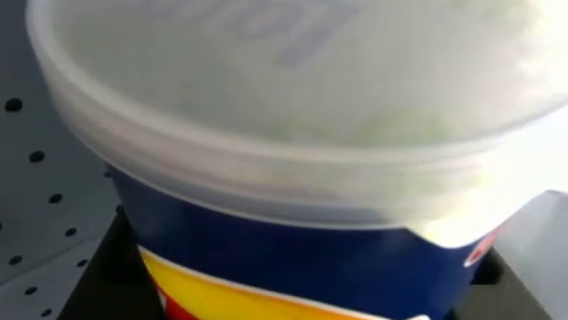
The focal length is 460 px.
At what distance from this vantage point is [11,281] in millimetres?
208

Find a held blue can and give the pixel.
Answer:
(333, 113)

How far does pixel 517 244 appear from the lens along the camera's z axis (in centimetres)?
29.5

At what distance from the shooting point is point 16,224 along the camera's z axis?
0.195m

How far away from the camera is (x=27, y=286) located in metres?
0.217

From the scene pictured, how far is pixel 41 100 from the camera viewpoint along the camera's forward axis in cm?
17.7

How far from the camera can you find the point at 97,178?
213 millimetres

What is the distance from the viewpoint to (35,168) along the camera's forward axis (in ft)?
0.618

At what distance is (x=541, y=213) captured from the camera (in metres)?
0.316
